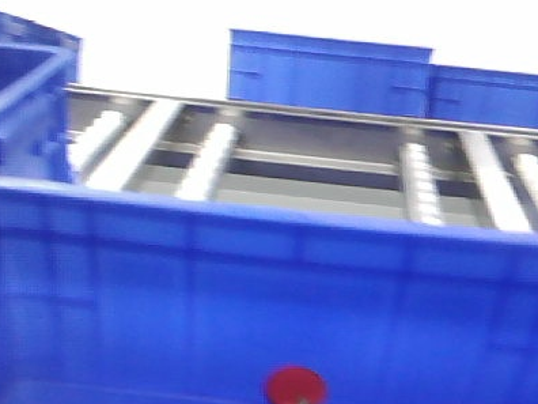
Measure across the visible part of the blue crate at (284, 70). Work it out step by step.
Physical size ≈ 34.2 cm
Edge pixels: (229, 64), (425, 83)
Apparent size = √((425 − 229)² + (83 − 64)²) = 197 px
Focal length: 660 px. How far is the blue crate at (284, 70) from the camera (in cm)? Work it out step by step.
Depth = focal length × physical size / apparent size = 660 × 34.2 / 197 = 114.6 cm
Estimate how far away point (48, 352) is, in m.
0.462
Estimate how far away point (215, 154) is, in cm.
86.4
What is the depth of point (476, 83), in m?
1.353
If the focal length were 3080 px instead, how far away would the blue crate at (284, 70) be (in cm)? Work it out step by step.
Depth = focal length × physical size / apparent size = 3080 × 34.2 / 197 = 534.7 cm
